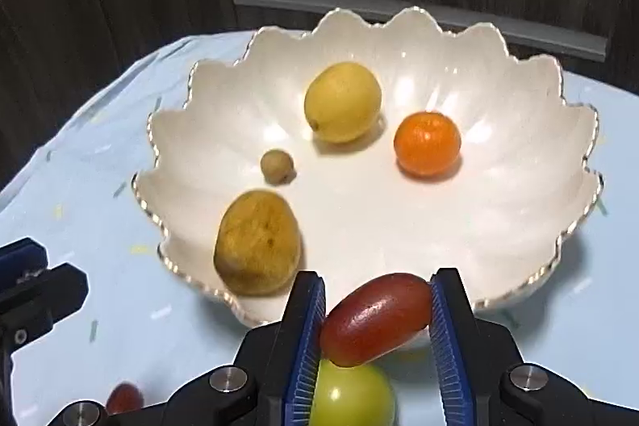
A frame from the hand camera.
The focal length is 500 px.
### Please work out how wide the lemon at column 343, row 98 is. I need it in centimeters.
5.6 centimetres

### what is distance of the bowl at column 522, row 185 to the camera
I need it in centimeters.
31.6 centimetres

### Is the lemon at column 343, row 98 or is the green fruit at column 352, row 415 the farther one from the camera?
the lemon

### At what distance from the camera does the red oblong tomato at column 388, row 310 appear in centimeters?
10.8 centimetres

